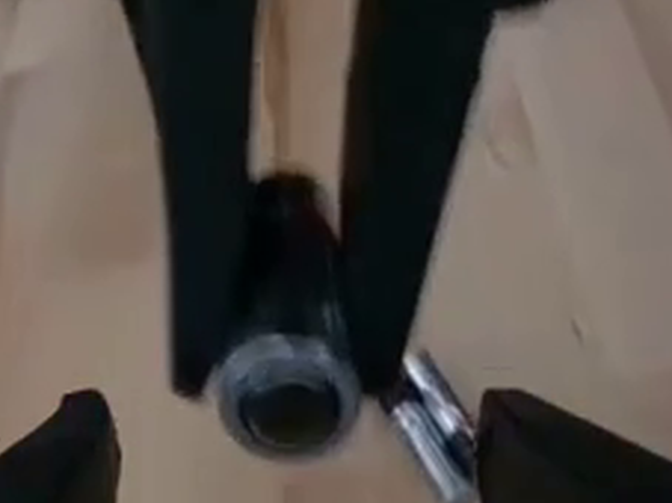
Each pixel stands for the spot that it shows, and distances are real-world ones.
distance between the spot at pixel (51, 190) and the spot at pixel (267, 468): 6.8in
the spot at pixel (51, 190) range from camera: 15.3in
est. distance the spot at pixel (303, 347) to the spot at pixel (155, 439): 8.4in
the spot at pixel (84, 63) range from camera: 17.7in
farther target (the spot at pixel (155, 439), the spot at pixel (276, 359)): the spot at pixel (155, 439)
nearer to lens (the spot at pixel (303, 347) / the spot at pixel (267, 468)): the spot at pixel (303, 347)
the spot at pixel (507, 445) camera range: 3.8in
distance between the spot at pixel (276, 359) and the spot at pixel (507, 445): 1.0in
